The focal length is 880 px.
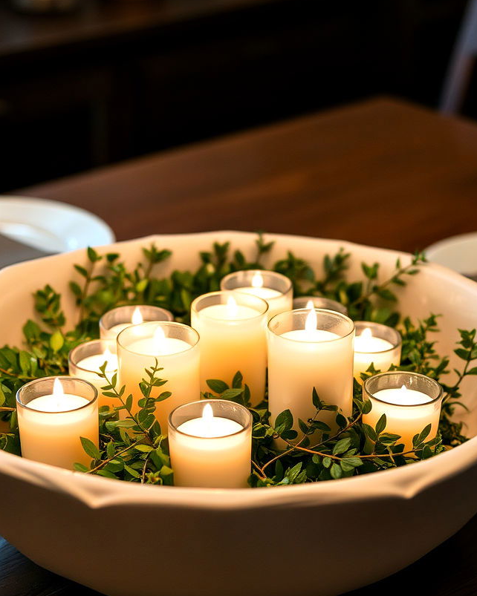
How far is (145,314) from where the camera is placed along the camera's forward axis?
2.49ft

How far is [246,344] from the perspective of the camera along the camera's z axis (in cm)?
69

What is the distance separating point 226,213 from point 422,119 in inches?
21.5

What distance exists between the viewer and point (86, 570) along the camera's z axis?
0.54m

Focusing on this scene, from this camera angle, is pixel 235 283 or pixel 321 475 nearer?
pixel 321 475

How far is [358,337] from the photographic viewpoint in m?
0.76

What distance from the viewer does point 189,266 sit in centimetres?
87

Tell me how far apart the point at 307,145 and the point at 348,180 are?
17cm

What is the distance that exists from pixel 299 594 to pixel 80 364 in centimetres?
27

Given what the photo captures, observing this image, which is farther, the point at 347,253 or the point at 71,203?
the point at 71,203

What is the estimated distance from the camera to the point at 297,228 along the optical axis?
1234 mm

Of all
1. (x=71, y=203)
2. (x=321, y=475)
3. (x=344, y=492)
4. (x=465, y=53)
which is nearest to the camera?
(x=344, y=492)

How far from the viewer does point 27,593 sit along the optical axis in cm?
61

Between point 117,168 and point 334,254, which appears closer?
point 334,254

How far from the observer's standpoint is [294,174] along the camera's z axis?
142 cm

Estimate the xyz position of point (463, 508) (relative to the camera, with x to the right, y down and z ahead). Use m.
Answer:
(0.14, 0.13, 0.56)

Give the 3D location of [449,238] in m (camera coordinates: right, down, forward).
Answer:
(0.29, -0.08, 1.20)

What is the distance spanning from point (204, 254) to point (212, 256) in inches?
0.5

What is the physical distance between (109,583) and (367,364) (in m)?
0.28

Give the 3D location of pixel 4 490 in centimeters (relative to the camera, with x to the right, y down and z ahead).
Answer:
(-14, 12, 52)

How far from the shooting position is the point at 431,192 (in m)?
1.34

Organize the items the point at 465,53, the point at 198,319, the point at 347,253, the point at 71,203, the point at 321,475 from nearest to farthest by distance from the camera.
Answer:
the point at 321,475 → the point at 198,319 → the point at 347,253 → the point at 71,203 → the point at 465,53

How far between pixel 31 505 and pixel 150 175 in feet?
3.06
